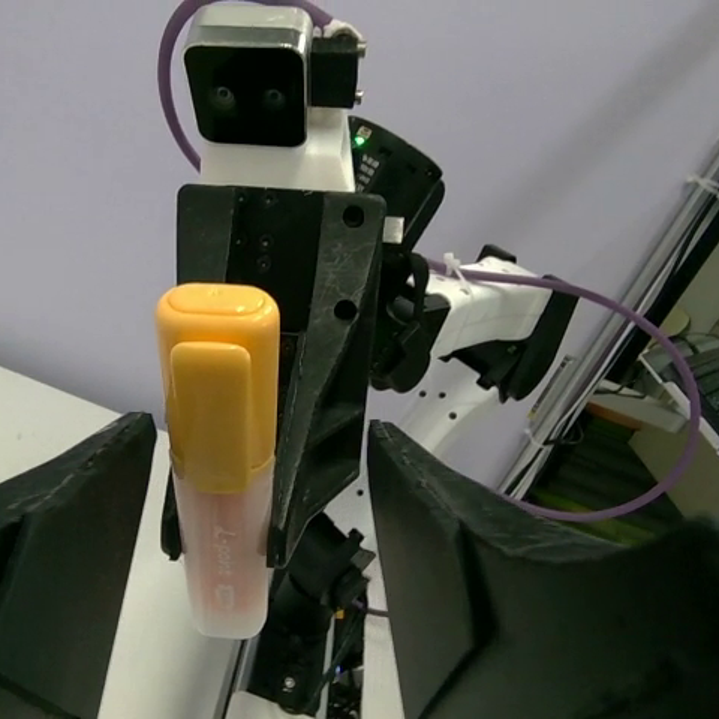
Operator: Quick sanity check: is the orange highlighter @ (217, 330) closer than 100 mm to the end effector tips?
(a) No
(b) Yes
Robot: b
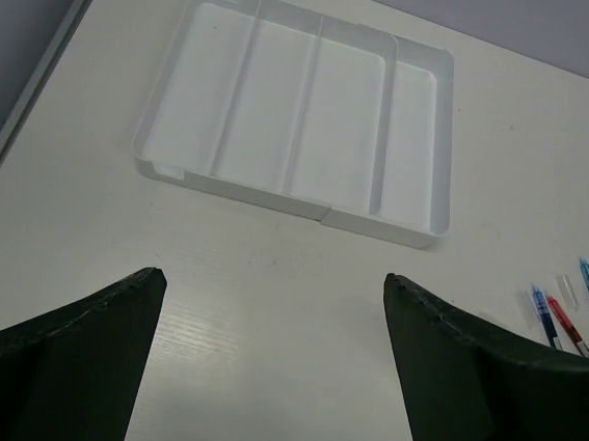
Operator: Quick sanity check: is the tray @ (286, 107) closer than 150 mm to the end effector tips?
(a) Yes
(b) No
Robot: b
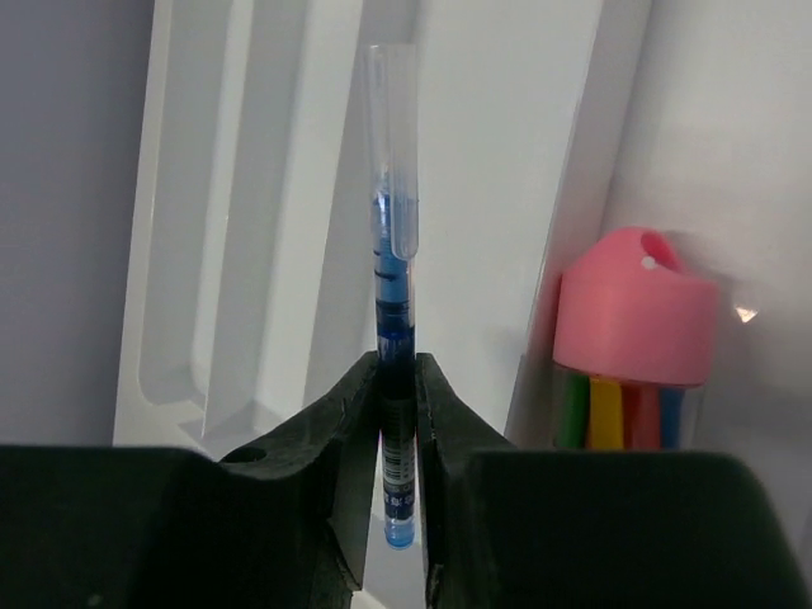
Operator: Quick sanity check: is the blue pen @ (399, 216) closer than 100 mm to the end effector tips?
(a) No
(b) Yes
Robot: b
